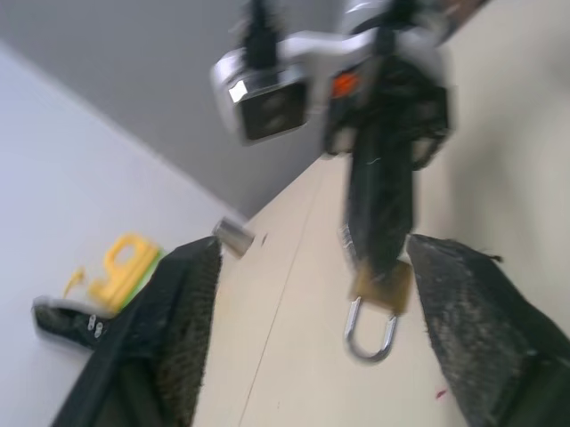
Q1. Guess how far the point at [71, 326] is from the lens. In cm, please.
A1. approx. 51.5 centimetres

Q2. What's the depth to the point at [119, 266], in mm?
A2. approx. 583 millimetres

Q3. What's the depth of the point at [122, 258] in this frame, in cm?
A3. approx. 59.8 centimetres

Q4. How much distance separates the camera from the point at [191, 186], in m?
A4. approx. 0.813 metres

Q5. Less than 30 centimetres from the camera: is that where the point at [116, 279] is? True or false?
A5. false

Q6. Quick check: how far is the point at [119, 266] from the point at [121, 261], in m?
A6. approx. 0.015 metres

